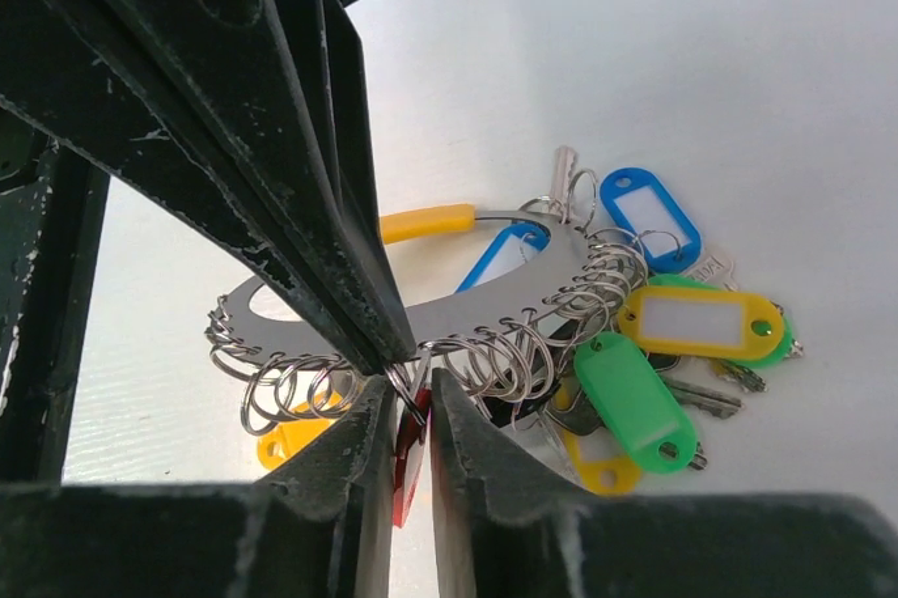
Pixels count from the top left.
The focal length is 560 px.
> After rotating the image a quarter turn to the right, would the yellow-tagged key seen at (686,321) sit below or above the red tag seen at (409,428)?
below
> If the camera's view of one object were obstructed by the other after lining them up, which would be doing the obstructing, the red tag seen at (409,428) or the blue tag seen at (640,206)?
the red tag
> Which of the red tag seen at (409,428) or the yellow-tagged key seen at (686,321) could be slid right, as the camera sees it, without getting any closer to the other?
the yellow-tagged key
> Which way, right or left, is the wrong direction to pan the camera to centre the blue tag seen at (640,206)?
left
> Zoomed in at the bottom of this image and scrolling up, which of the yellow-tagged key seen at (686,321) or the blue tag seen at (640,206) comes into view first?
the yellow-tagged key
